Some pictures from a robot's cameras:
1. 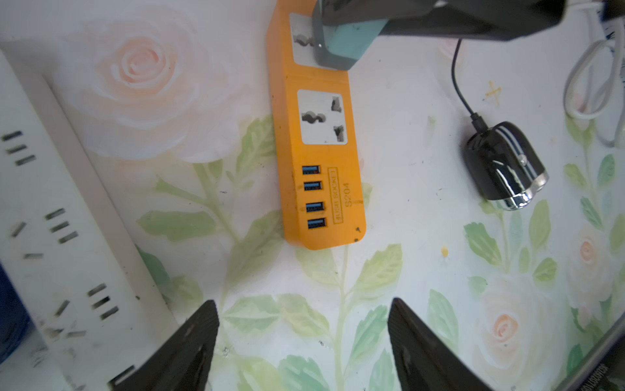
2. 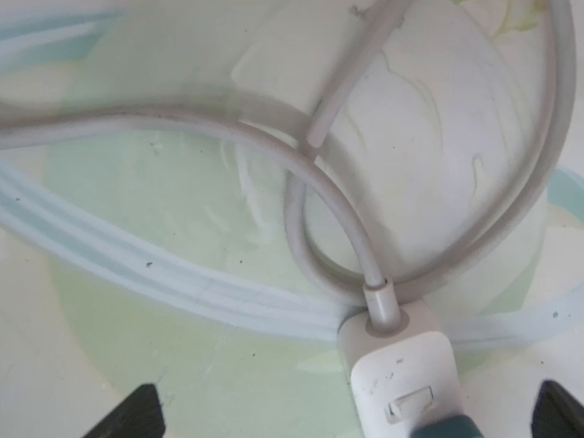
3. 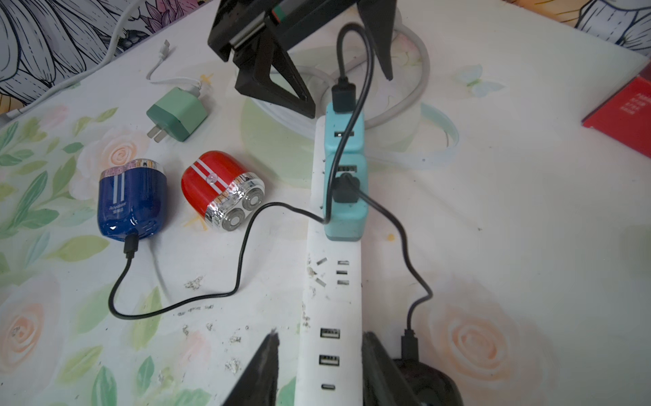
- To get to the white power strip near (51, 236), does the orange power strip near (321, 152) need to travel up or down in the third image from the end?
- Down
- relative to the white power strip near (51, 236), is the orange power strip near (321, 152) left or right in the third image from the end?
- Right
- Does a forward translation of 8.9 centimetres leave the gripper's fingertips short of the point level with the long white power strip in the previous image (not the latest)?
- No
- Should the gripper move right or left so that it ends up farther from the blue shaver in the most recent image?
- Right
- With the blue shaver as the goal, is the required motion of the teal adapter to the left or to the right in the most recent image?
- Left
